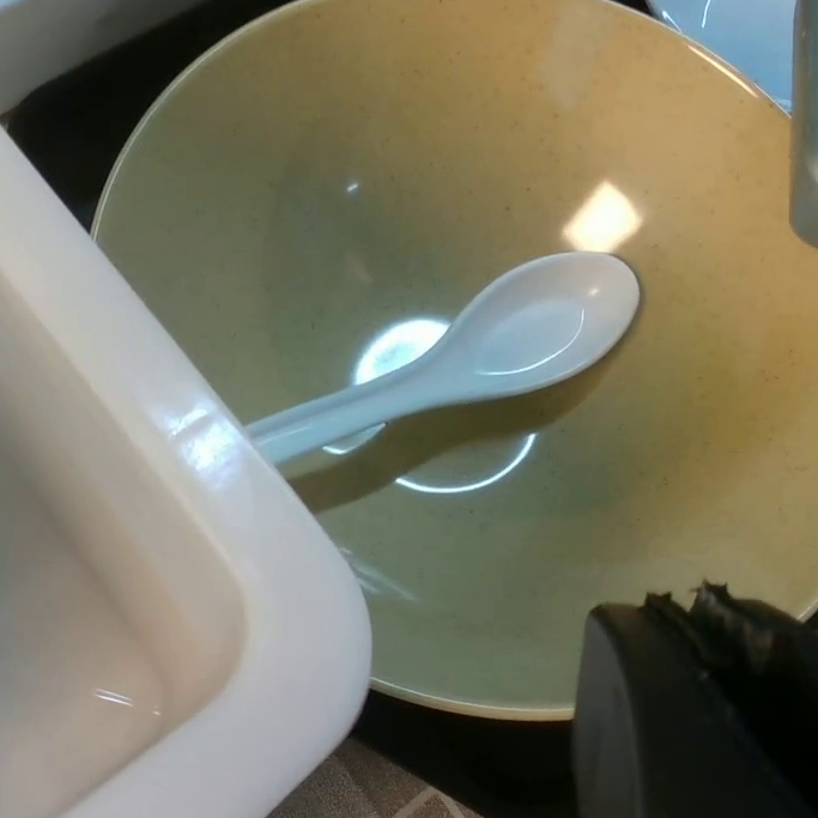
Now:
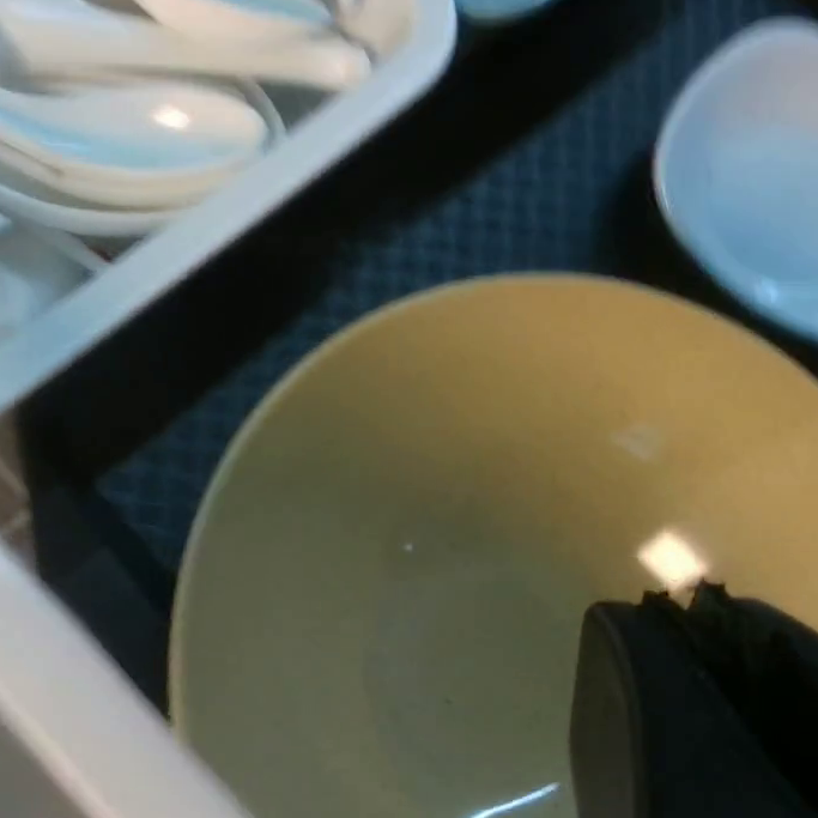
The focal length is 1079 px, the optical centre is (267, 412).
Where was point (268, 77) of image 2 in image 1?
out of view
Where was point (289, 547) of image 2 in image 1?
[236, 218]
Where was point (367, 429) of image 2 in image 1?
[325, 125]
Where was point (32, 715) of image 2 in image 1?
out of view
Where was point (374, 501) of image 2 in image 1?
[331, 210]
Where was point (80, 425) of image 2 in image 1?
[76, 151]
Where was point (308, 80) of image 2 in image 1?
out of view
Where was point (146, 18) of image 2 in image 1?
out of view
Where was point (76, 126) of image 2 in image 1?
out of view
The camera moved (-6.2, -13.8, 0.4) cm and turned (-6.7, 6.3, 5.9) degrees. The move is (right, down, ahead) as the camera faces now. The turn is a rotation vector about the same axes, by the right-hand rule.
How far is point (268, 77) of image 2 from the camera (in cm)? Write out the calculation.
Match in image 1: out of view, so can't triangulate
Estimated depth ≈ 35.2 cm
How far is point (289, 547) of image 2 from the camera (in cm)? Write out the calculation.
Match in image 1: (236, 218)
Lens distortion: small
With the camera's turn undone = (236, 218) rotated by (6.7, -6.3, -5.9) degrees = (87, 92)
Disparity in y = 92 − 547 = -455 px
Pixels from centre = 92 − 412 = -320 px
Depth = (focal length × move down − pixels from centre × move ahead) ÷ disparity = (1079 × (-13.8) − (-320) × 0.4) ÷ (-455) = (-14890.2 − (-128)) ÷ (-455) = -14762.2 ÷ (-455) = 32.4 cm
